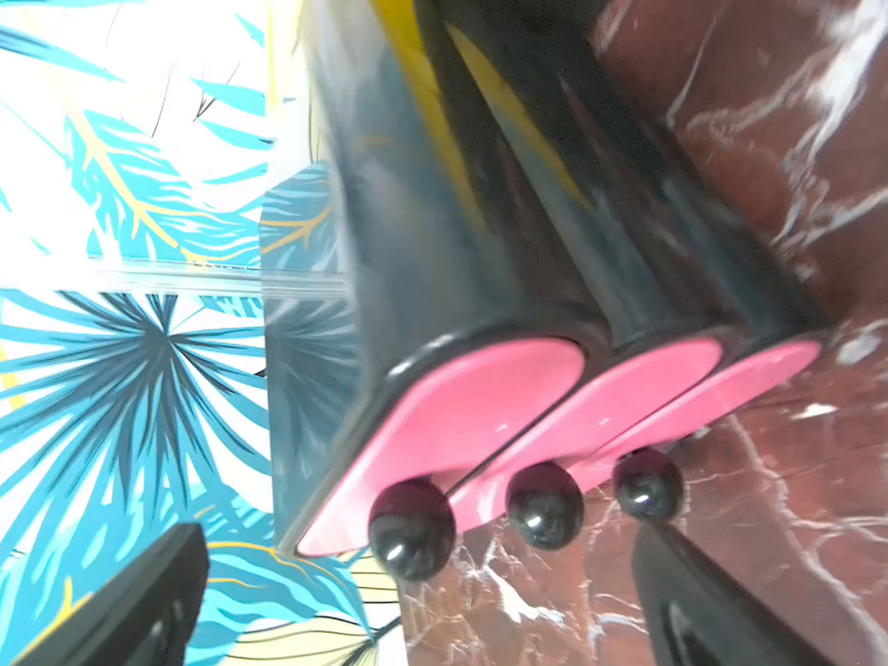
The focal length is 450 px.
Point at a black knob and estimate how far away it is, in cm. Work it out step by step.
Position in the image: (543, 499)
Endpoints: (510, 519), (581, 495)
Size in the image = sqrt((581 - 510)^2 + (519 - 495)^2) = 75 px
True size ≈ 2.9 cm
Distance = focal length * true size / size in the image = 450 * 2.9 / 75 = 17.4 cm
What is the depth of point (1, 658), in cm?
42.4
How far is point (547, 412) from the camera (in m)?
0.14
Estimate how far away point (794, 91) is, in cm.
19.4
